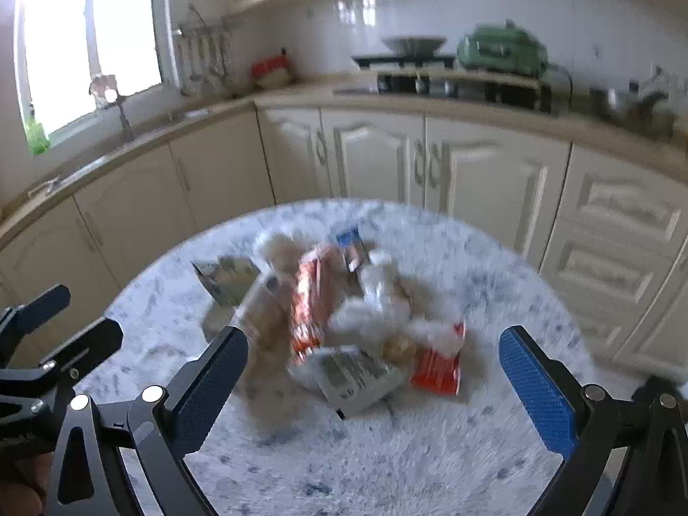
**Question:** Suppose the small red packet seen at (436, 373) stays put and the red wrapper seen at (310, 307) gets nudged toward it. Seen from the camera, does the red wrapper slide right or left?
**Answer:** right

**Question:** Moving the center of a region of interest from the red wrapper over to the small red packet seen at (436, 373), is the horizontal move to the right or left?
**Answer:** right

